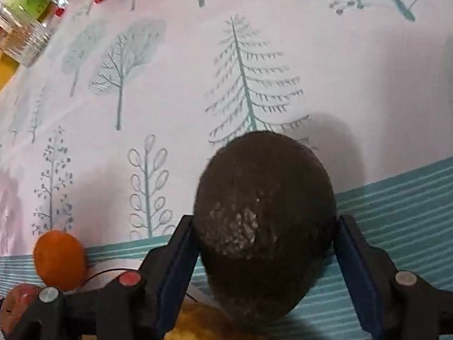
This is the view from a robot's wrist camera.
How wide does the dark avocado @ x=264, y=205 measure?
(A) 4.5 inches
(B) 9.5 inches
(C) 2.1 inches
(C) 2.1 inches
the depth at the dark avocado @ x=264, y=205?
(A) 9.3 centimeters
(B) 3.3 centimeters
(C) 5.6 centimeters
(A) 9.3 centimeters
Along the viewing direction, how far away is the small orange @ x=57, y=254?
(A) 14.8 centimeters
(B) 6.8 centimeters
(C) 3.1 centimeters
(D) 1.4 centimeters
(A) 14.8 centimeters
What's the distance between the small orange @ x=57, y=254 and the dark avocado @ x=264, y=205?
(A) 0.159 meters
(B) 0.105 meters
(A) 0.159 meters
